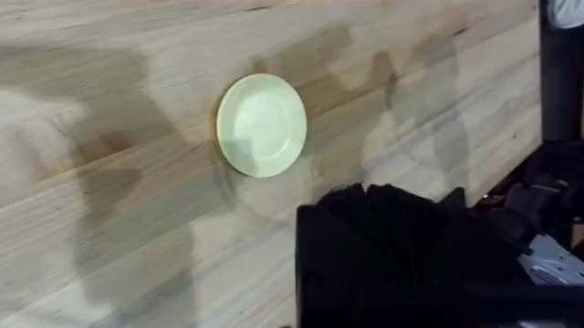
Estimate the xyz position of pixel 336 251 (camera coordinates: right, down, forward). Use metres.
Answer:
(0.020, 0.036, 0.139)

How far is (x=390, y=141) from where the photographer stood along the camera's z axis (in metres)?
0.509

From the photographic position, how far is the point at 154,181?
1.040ft

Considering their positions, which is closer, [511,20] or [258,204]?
[258,204]

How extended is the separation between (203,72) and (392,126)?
304 mm

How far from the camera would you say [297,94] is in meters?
0.400

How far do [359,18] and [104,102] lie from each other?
1.083ft

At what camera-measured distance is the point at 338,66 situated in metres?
0.432

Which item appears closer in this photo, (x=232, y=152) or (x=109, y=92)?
(x=109, y=92)

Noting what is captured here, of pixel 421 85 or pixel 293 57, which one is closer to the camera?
pixel 293 57

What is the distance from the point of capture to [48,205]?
10.69 inches

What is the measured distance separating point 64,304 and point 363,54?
1.432ft

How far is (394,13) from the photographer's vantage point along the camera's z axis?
0.480 meters

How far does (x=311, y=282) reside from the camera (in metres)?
0.126

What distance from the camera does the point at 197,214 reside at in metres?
0.346

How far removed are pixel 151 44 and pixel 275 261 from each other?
275mm

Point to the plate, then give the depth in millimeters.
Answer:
(262, 125), 374 millimeters

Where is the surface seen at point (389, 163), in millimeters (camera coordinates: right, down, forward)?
(154, -6, 514)
